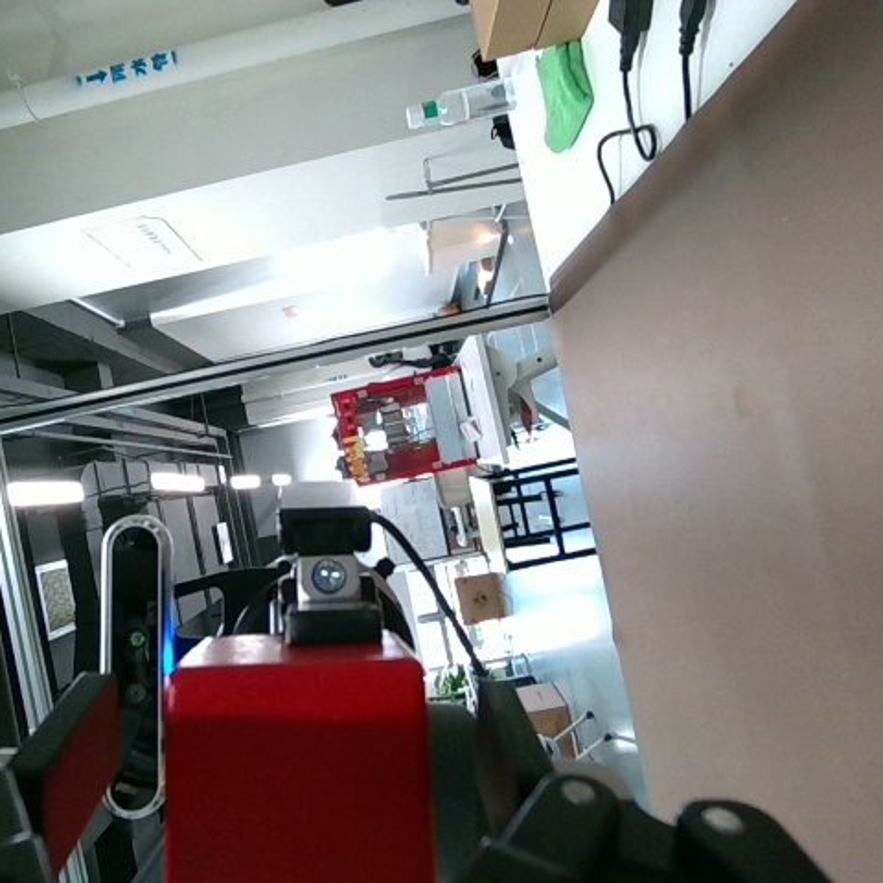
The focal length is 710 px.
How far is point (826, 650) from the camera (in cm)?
64.9
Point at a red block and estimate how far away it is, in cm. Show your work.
Position in the image: (297, 758)
Endpoints: (166, 757), (427, 757)
Span in pixels = 427 - 166 = 261 px
True span: about 5.7 cm
Depth = focal length * true span / span in pixels = 710 * 5.7 / 261 = 15.5 cm
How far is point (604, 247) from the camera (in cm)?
103.8
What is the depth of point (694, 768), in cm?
109.0
